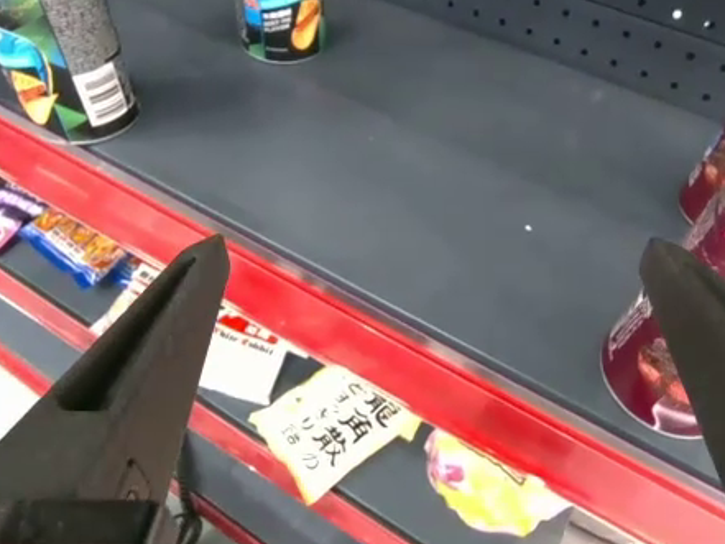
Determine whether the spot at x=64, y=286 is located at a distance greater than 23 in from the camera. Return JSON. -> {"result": true}
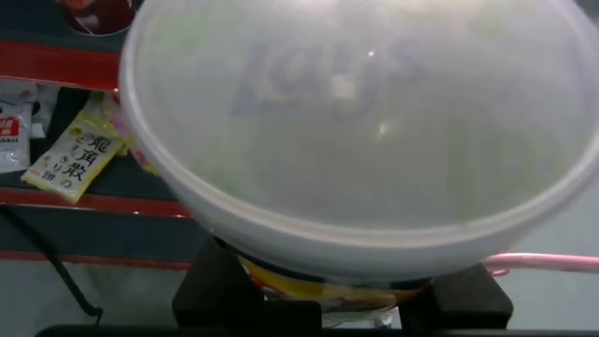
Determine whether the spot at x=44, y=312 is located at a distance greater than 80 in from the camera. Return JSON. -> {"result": false}
